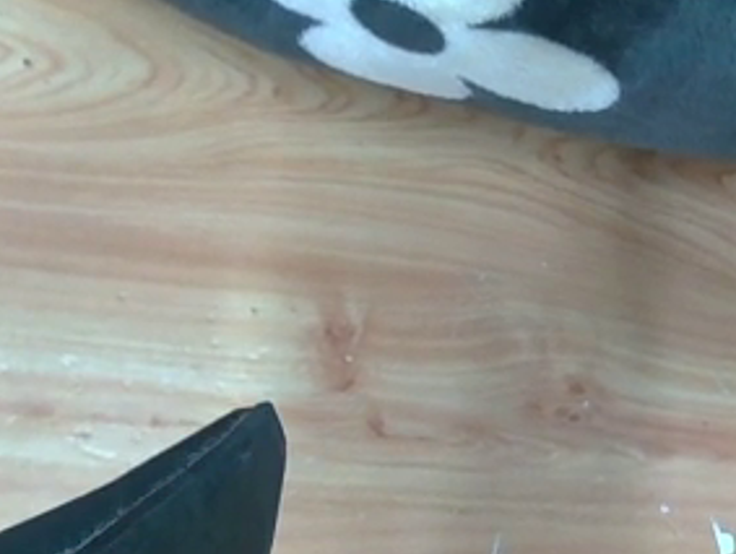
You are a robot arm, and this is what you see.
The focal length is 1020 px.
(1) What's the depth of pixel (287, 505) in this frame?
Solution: Roughly 366 mm
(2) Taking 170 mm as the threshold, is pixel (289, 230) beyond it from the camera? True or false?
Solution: True
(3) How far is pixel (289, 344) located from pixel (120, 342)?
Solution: Roughly 58 mm
